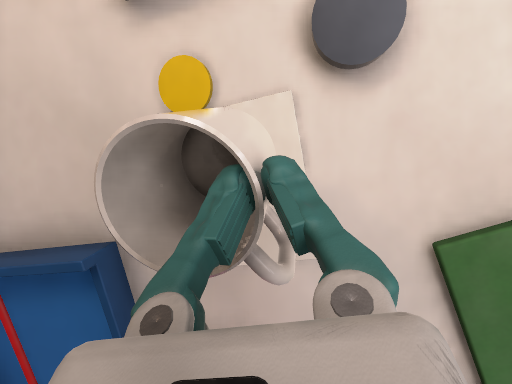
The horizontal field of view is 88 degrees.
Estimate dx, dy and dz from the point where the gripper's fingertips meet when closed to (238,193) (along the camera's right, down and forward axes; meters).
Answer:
(-0.009, 0.007, -0.017)

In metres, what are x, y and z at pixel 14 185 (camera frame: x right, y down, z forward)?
(-0.294, -0.008, 0.322)

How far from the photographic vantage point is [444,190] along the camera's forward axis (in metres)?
0.23

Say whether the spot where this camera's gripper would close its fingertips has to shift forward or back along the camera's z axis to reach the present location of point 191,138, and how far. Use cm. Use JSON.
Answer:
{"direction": "forward", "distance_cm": 6.7}

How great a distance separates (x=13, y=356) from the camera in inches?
15.35

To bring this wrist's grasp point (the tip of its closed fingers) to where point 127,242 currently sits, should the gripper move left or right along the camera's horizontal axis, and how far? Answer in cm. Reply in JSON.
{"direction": "left", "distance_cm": 6.4}

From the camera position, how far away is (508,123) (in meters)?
0.20

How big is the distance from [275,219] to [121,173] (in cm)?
9.8

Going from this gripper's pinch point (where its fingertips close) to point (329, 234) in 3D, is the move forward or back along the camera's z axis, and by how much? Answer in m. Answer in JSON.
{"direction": "back", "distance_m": 0.043}

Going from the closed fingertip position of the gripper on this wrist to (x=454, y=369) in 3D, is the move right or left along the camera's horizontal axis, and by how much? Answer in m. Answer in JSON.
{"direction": "right", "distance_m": 0.026}

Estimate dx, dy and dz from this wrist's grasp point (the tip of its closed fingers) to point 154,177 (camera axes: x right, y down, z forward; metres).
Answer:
(-0.064, -0.003, 0.040)

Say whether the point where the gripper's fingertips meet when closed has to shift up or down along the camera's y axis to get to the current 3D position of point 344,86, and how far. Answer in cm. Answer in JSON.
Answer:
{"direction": "up", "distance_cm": 8.3}

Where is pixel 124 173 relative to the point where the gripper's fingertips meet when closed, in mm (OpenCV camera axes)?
(-68, -3, 11)

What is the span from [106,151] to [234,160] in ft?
0.30

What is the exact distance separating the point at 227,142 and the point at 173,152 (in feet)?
0.30

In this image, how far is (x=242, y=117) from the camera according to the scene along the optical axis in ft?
0.51

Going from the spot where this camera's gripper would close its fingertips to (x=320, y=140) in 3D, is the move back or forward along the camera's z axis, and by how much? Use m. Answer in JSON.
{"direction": "forward", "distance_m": 0.114}

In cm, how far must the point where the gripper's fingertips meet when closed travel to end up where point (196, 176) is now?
9.0

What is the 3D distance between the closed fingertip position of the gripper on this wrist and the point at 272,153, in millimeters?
47

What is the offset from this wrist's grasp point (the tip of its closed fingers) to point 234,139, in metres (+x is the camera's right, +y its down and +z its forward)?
(-0.010, -0.015, -0.016)
